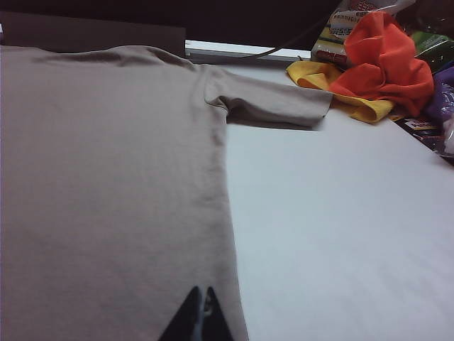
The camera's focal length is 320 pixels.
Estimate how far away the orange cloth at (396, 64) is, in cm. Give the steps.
True size ≈ 15.8 cm
Edges: (344, 47), (431, 76)
Size in pixels = √((431 - 344)² + (76 - 47)²) = 92 px
Distance = focal length · true size / size in pixels = 320 · 15.8 / 92 = 55.0 cm
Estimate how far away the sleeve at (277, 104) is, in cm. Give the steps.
True size ≈ 21.0 cm
Edges: (205, 88), (324, 115)
Size in pixels = √((324 - 205)² + (115 - 88)²) = 122 px
Distance = focal length · true size / size in pixels = 320 · 21.0 / 122 = 55.1 cm
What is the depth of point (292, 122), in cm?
49.2
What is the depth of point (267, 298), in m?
0.244
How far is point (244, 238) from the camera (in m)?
0.292
